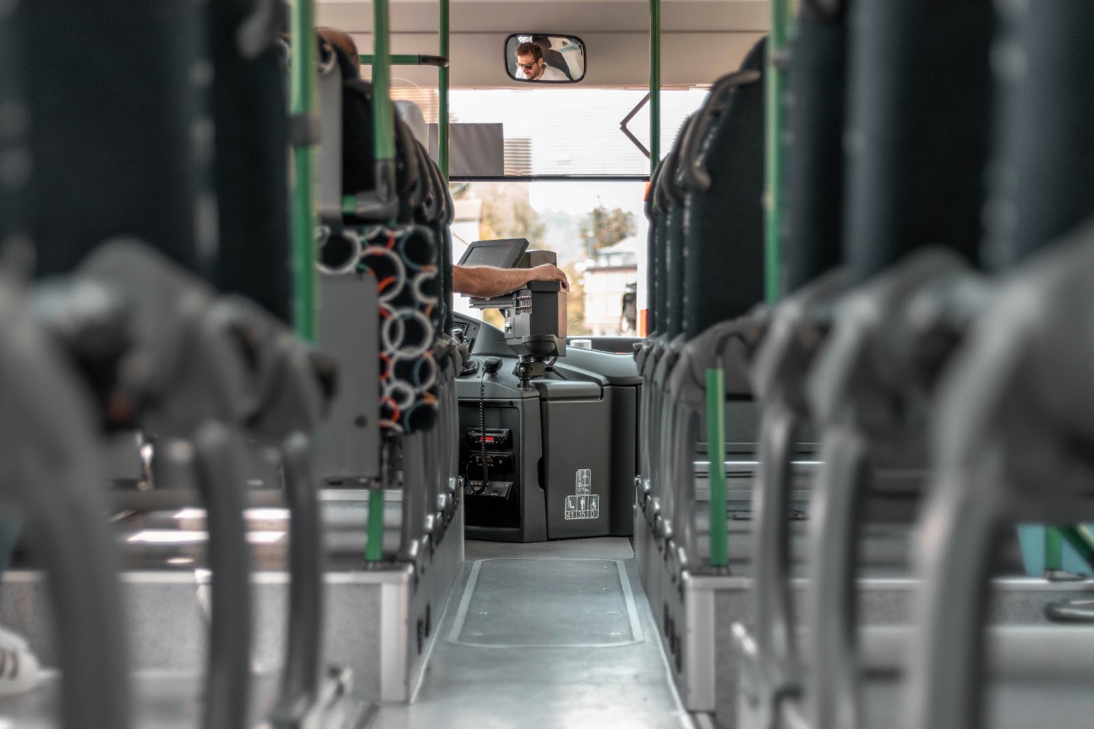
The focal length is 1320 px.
| more distant: the display monitor or the dark gray seat back located at 725,205 | The display monitor |
| max dimension of the dark gray seat back located at 725,205 | 2.0 feet |
| depth of the textured floor panel located at 546,603 | 11.4 feet |
| the bus seat located at 708,293 real-world length | 3.7 feet |
